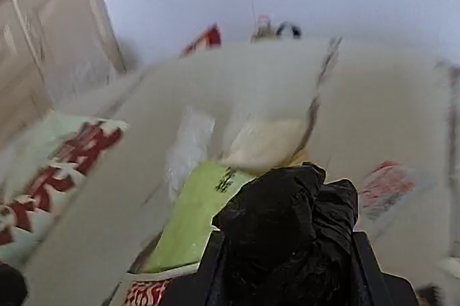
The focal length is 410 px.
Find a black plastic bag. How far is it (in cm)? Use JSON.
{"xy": [286, 228], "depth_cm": 10.4}
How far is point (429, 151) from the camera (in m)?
0.26
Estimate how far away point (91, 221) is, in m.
0.25
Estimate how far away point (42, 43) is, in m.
0.88
